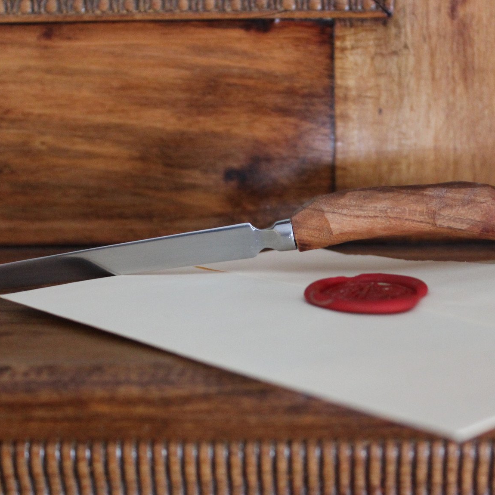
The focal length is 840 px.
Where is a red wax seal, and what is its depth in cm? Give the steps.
Pixel: (367, 293)
Endpoints: (305, 294), (427, 292)
Size in the image = sqrt((427 - 305)**2 + (294 - 292)**2) = 122 px
Actual size ~ 3.1 cm
Depth = focal length * actual size / size in the image = 840 * 3.1 / 122 = 21.3 cm
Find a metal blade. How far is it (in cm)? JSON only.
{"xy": [125, 257], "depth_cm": 24.7}
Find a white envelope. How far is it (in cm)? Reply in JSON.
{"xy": [409, 351], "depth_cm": 17.8}
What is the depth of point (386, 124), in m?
0.32
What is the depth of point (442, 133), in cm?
31.8
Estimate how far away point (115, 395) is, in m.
0.17
